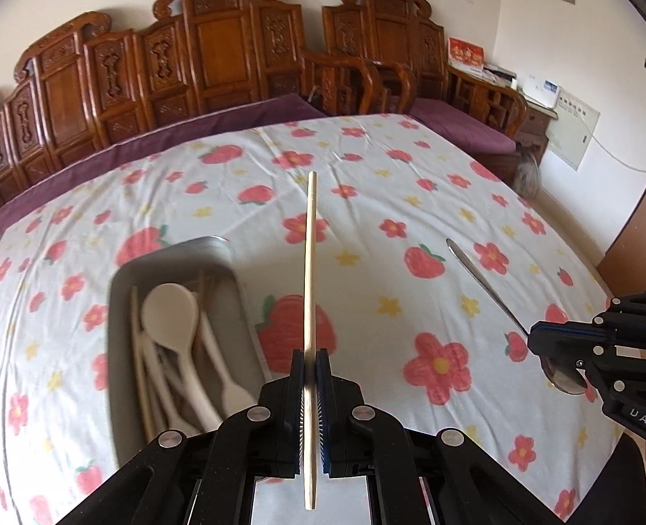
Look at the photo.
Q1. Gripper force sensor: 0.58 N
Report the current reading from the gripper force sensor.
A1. 0.58 N

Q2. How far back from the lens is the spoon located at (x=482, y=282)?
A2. 11.8 inches

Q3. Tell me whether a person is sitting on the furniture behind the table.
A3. No, nobody is sitting there.

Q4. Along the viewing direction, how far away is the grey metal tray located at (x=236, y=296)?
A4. 10.6 inches

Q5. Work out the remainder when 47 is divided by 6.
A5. The remainder is 5, since 6 times 7 is 42.

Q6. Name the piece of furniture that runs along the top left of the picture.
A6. A carved wooden bench

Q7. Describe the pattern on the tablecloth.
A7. It is white with red and pink strawberries and flowers, plus small yellow flowers.

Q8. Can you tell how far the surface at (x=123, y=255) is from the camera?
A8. 12.0 inches

